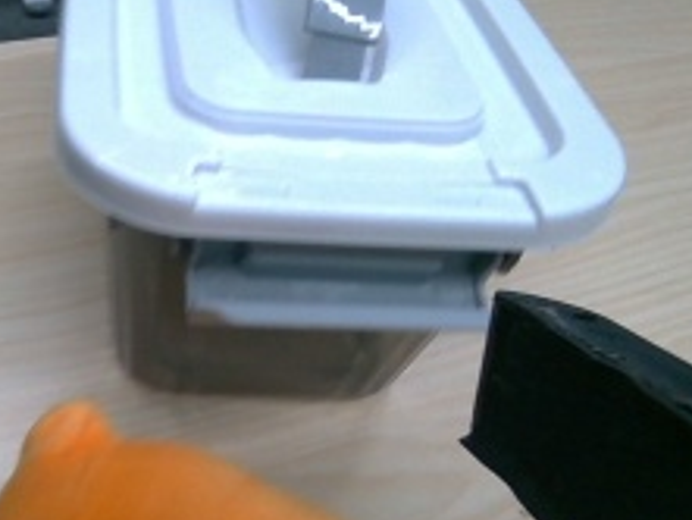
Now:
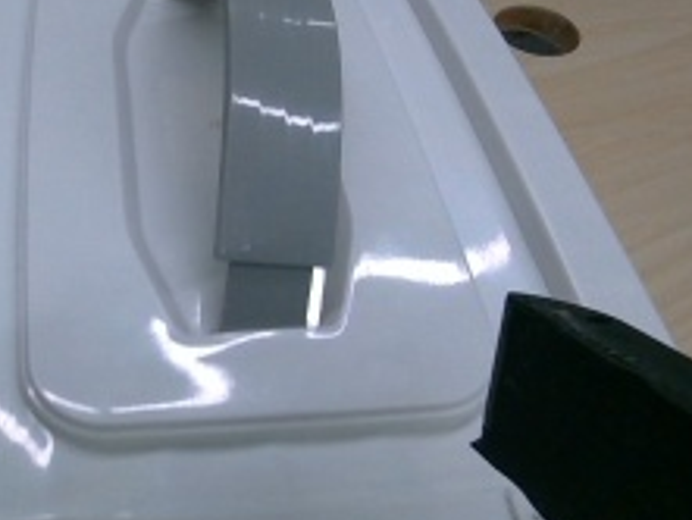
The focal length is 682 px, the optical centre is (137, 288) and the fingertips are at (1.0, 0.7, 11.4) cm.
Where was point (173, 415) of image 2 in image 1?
[276, 110]
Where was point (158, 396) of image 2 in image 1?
[265, 102]
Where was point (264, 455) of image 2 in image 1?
[334, 143]
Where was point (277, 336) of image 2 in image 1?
[341, 84]
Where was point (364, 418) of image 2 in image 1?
[399, 126]
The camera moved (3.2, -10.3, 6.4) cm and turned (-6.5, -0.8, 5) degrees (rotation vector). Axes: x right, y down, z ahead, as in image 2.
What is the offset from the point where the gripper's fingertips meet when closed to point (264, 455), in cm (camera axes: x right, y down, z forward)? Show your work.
In image 1: (334, 143)
Lens distortion: small
Corrected for the turn = (334, 143) rotated by (6.5, 0.8, -5) degrees = (334, 41)
Disparity in y = 41 - 455 = -414 px
Pixels from centre = 41 - 288 = -247 px
Depth = (focal length × move down - pixels from centre × move ahead) / disparity = (682 × (-10.3) - (-247) × 6.4) / (-414) = (-7024.6 - (-1580.8)) / (-414) = -5443.8 / (-414) = 13.1 cm
Right of the camera = (x - centre x) × depth / focal length = (264 - 137) × 13.1 / 682 = 2.4 cm
Down from the camera = (y - centre y) × depth / focal length = (455 - 288) × 13.1 / 682 = 3.2 cm
From the fingertips = (right, down, depth) - fingertips = (2.4, 3.2, 13.1) - (1.0, 0.7, 11.4) = (1.4, 2.5, 1.7) cm
Would the fingertips close on that exact spot? no
